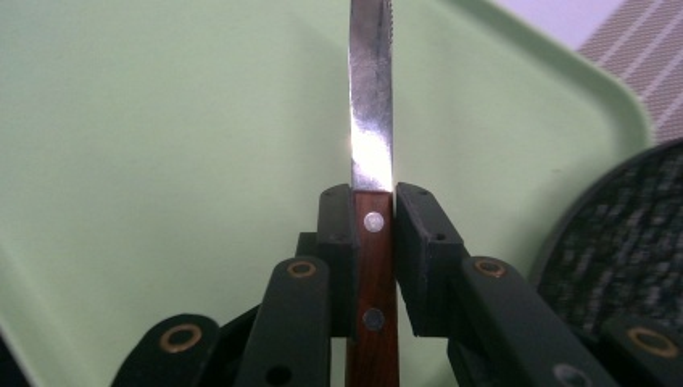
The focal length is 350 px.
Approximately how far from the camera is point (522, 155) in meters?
0.16

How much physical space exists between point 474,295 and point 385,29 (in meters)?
0.07

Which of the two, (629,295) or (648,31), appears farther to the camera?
(648,31)

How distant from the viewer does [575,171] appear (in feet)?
0.52

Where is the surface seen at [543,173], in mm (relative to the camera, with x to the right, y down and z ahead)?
(92, -9, 159)

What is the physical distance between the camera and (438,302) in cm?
7.6

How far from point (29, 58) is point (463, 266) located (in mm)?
264

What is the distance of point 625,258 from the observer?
0.13 meters

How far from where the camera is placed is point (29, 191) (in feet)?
0.59

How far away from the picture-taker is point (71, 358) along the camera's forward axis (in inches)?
5.99

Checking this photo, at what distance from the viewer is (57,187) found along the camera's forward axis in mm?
178

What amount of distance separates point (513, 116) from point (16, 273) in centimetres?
24.9

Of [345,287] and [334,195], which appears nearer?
[345,287]

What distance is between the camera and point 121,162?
0.585 ft

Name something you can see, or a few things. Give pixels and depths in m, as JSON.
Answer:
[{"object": "knife", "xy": [371, 121], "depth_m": 0.097}]

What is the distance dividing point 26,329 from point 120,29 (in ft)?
0.54

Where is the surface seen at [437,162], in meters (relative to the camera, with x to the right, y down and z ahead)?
(0.045, -0.015, 0.165)

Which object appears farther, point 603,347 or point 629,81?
point 629,81
